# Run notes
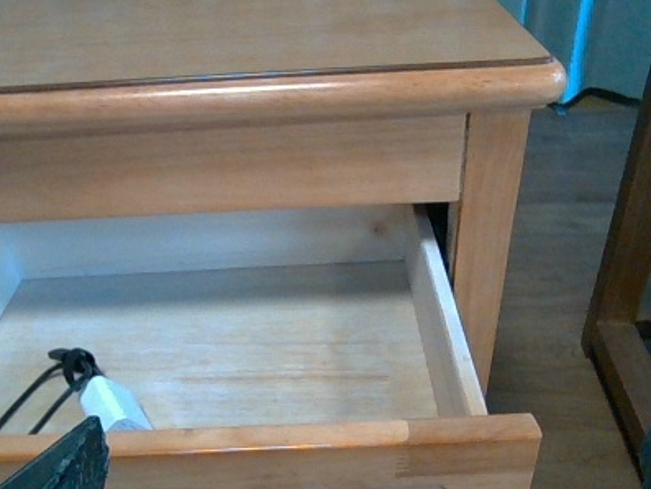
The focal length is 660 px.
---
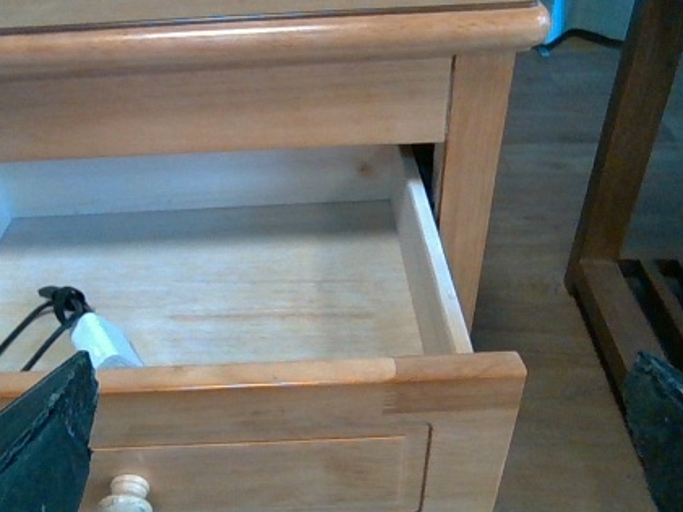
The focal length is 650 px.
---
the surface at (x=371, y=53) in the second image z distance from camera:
37.4 centimeters
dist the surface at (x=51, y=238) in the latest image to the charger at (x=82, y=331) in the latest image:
15.6 centimeters
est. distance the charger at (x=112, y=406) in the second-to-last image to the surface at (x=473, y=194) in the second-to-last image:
26.1 centimeters
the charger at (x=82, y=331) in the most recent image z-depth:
39.5 centimeters
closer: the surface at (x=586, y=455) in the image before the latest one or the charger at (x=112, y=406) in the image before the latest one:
the charger at (x=112, y=406) in the image before the latest one
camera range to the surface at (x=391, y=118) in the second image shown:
41.2 centimeters
